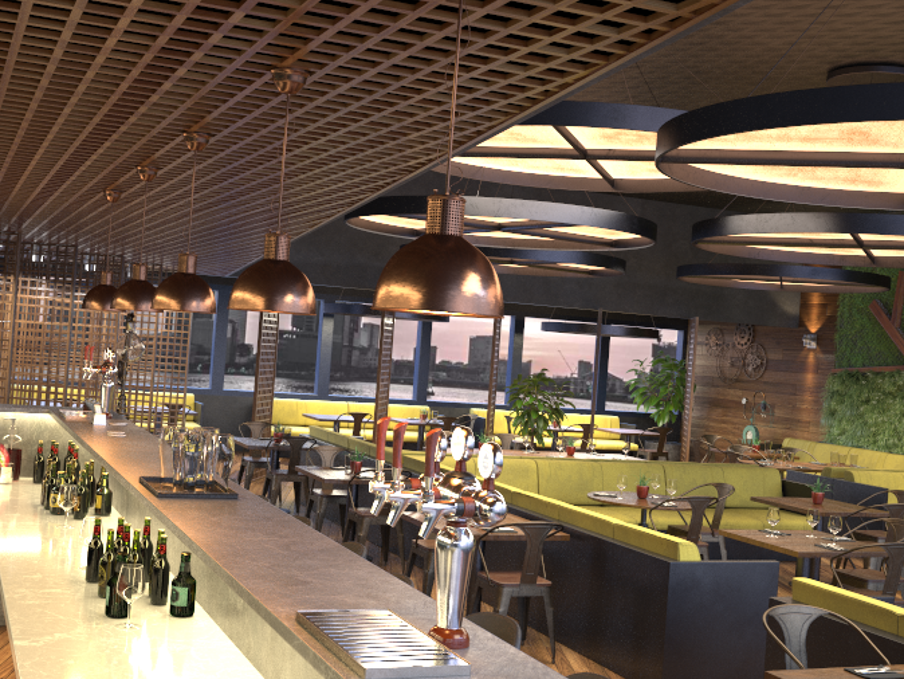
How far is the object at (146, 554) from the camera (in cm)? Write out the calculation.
Edge pixels: (147, 517), (145, 583)
True span ~ 26.3 cm
Span in pixels = sqrt((147 - 145)**2 + (583 - 517)**2) = 66 px
Focal length ~ 1190 px
Depth = focal length * true span / span in pixels = 1190 * 26.3 / 66 = 474.2 cm
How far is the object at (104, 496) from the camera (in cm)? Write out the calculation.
Edge pixels: (105, 471), (102, 516)
True span ~ 24.3 cm
Span in pixels = sqrt((105 - 102)**2 + (516 - 471)**2) = 45 px
Depth = focal length * true span / span in pixels = 1190 * 24.3 / 45 = 642.6 cm
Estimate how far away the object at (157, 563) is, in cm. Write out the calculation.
Edge pixels: (163, 531), (157, 605)
True span ~ 28.1 cm
Span in pixels = sqrt((163 - 157)**2 + (605 - 531)**2) = 74 px
Depth = focal length * true span / span in pixels = 1190 * 28.1 / 74 = 451.9 cm
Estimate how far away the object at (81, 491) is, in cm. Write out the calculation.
Edge pixels: (84, 470), (80, 518)
True span ~ 25.4 cm
Span in pixels = sqrt((84 - 80)**2 + (518 - 470)**2) = 48 px
Depth = focal length * true span / span in pixels = 1190 * 25.4 / 48 = 629.7 cm
